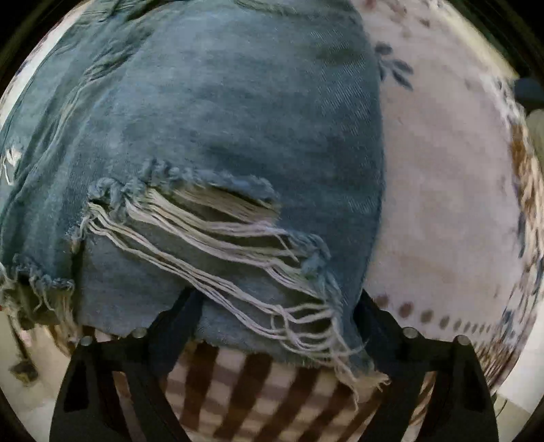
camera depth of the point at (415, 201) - 14 cm.
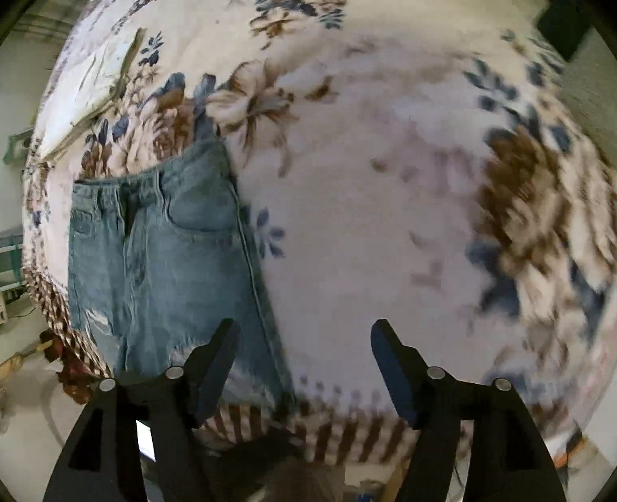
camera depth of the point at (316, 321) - 17 cm.
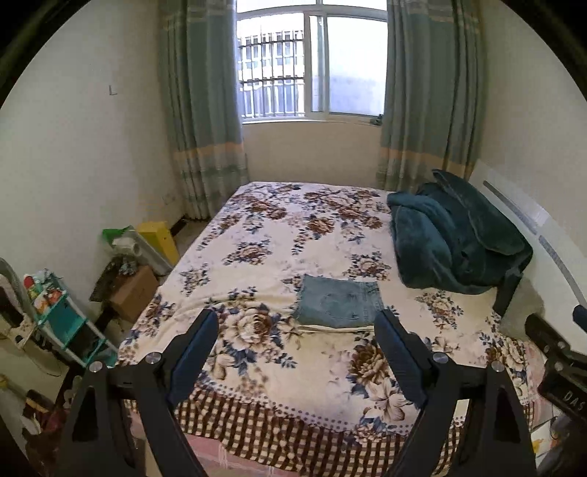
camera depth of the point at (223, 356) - 66 cm.
